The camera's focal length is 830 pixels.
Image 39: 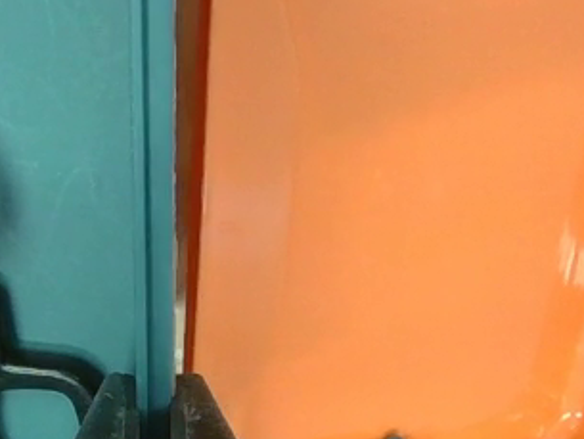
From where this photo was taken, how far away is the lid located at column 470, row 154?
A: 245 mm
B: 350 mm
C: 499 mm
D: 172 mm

A

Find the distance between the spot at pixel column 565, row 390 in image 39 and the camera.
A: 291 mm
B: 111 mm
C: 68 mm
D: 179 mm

A

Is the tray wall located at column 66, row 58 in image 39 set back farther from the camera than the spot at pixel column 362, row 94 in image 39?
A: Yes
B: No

B

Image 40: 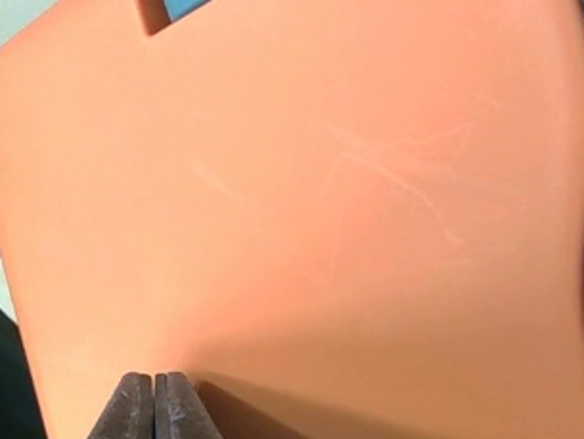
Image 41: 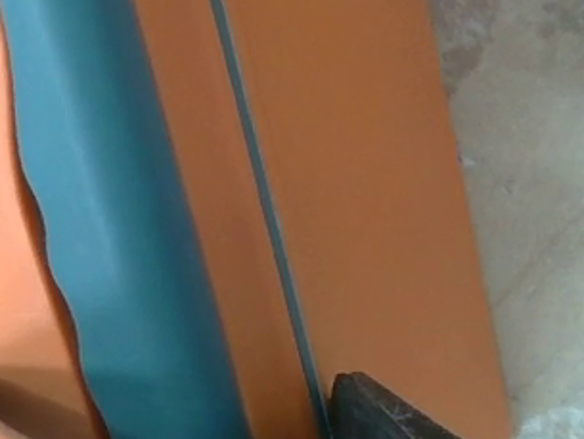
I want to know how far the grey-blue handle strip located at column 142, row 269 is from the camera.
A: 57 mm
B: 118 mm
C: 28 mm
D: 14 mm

B

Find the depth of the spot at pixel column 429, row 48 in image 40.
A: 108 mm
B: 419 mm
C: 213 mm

A

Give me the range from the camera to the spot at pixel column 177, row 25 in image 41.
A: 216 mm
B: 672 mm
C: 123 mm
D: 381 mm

C

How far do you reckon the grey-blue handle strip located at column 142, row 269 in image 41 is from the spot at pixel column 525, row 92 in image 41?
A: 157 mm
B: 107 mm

A

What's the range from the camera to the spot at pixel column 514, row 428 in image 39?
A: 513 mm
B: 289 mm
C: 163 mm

B

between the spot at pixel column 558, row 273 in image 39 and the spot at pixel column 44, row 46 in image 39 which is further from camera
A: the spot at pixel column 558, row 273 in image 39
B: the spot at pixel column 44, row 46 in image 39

A

